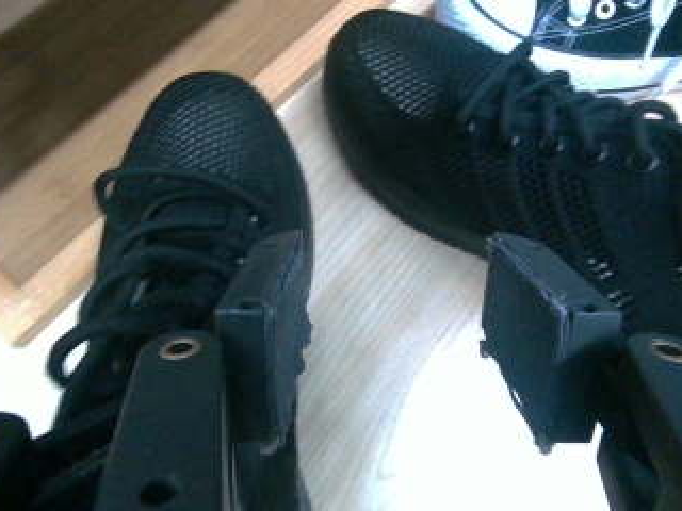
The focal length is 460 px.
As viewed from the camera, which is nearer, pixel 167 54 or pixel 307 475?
pixel 307 475

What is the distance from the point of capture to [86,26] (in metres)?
0.30

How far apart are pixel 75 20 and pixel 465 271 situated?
0.29 metres

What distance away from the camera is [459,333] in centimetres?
23.5

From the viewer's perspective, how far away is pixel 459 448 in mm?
217

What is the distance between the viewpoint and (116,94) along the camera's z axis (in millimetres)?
282

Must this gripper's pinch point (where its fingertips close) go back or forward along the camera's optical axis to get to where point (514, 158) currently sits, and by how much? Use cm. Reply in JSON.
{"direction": "forward", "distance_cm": 6.9}

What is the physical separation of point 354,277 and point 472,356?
0.07 meters

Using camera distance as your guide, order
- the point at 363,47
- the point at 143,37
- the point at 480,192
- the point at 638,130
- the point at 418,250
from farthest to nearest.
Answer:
the point at 143,37
the point at 418,250
the point at 363,47
the point at 480,192
the point at 638,130

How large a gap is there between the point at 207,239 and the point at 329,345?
93 millimetres

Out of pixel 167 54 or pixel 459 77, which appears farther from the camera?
pixel 167 54

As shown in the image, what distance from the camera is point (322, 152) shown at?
272 millimetres

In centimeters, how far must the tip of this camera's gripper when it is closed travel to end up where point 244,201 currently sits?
9.3

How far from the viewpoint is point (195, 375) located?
0.214 ft

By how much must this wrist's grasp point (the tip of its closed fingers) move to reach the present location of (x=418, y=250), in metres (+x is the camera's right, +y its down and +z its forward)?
(0.029, -0.010, 0.137)

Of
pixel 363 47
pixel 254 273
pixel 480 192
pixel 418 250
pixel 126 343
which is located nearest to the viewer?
pixel 254 273

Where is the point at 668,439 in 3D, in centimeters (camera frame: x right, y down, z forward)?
(3.9, 2.2, 5.4)

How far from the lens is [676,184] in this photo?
0.15 metres

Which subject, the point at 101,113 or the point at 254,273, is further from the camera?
the point at 101,113

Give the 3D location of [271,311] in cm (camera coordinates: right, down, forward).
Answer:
(-1.1, 0.9, 7.6)

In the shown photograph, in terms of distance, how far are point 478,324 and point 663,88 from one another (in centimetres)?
18.1

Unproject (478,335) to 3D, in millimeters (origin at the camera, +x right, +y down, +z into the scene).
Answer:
(70, 41, 235)

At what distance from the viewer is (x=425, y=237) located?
0.25 meters

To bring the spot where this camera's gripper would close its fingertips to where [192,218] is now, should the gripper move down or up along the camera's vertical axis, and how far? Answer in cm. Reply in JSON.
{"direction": "up", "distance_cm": 2.2}

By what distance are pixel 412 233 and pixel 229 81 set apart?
0.12 meters

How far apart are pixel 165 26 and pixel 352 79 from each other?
5.84 inches

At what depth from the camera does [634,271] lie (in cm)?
16.3
